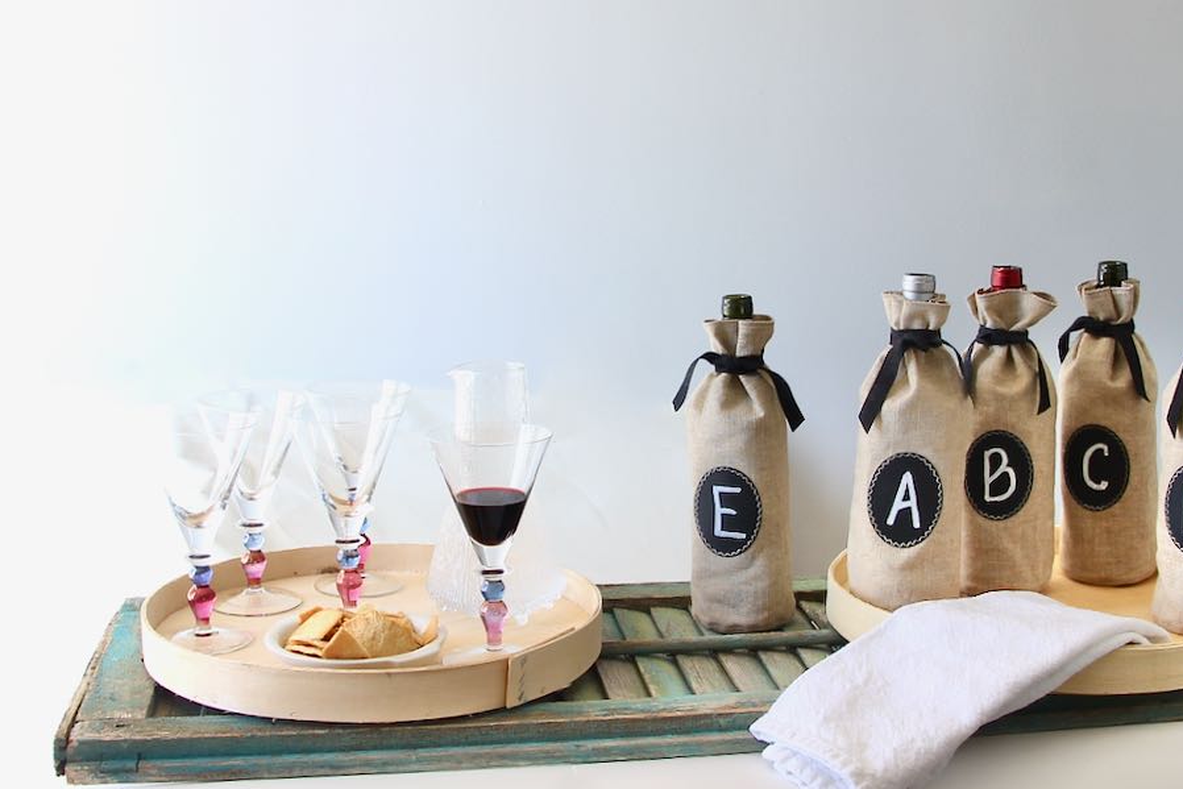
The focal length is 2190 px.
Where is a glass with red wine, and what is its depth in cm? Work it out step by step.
Pixel: (492, 503)
Edge pixels: (489, 650), (493, 435)
Span in the image = √((493 - 489)² + (650 - 435)²) = 215 px
Physical span ≈ 17.6 cm
Distance = focal length × physical span / span in the image = 2190 × 17.6 / 215 = 179.3 cm
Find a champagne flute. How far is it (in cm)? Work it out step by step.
Pixel: (204, 507)
Edge pixels: (204, 408), (204, 652)
Span in the image = 652 - 408 = 244 px
Physical span ≈ 20.6 cm
Distance = focal length × physical span / span in the image = 2190 × 20.6 / 244 = 184.9 cm
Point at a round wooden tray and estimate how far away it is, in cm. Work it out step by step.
Pixel: (369, 688)
Edge pixels: (140, 644), (598, 651)
Span in the image = √((598 - 140)² + (651 - 644)²) = 458 px
Physical span ≈ 37.3 cm
Distance = focal length × physical span / span in the image = 2190 × 37.3 / 458 = 178.4 cm
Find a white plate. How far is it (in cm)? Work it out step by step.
Pixel: (390, 661)
Edge pixels: (264, 644), (440, 650)
Span in the image = √((440 - 264)² + (650 - 644)²) = 176 px
Physical span ≈ 14.8 cm
Distance = focal length × physical span / span in the image = 2190 × 14.8 / 176 = 184.2 cm
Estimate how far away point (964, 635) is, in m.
1.81
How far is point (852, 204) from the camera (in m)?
2.57
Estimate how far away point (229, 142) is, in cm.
243.9
